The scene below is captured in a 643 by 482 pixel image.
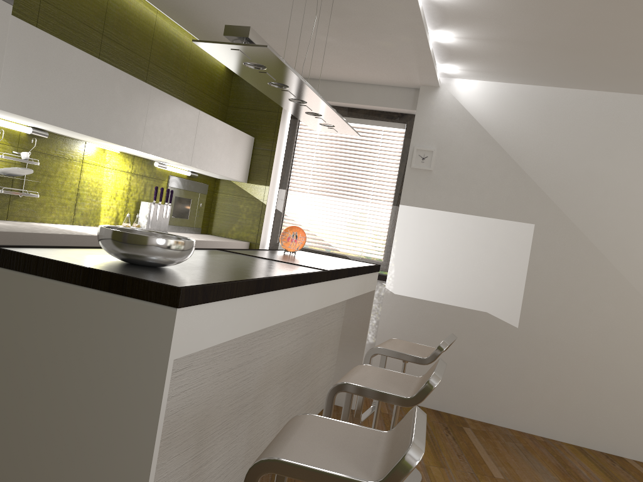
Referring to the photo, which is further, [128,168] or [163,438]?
[128,168]

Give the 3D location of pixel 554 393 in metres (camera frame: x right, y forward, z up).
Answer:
(1.84, 4.38, -1.20)

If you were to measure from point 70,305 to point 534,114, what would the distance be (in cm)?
397

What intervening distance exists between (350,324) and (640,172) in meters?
2.50

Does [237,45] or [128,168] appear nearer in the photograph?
[237,45]

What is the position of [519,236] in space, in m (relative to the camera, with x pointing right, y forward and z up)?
(1.59, 4.48, 0.03)

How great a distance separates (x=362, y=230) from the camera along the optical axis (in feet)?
16.9

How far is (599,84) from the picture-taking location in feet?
13.7

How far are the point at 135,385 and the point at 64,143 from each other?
8.00 feet

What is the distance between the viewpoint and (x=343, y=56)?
168 inches

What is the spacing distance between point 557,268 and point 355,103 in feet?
7.29

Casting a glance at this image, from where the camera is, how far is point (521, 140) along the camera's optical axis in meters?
4.49

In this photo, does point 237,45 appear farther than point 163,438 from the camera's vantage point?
Yes

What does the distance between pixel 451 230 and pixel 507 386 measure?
1.34 metres

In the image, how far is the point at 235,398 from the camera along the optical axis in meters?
2.48

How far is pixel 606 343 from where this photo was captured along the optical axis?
4288 millimetres

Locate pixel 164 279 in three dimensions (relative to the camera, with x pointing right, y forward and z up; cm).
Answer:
(-44, 157, -11)

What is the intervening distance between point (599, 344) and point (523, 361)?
0.58 metres

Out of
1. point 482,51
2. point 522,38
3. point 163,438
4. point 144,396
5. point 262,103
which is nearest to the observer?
point 144,396

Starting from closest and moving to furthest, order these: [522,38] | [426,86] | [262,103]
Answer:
[522,38]
[426,86]
[262,103]

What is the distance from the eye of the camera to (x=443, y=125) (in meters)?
4.67

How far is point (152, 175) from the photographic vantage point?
436 centimetres

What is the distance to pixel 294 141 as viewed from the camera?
531 cm
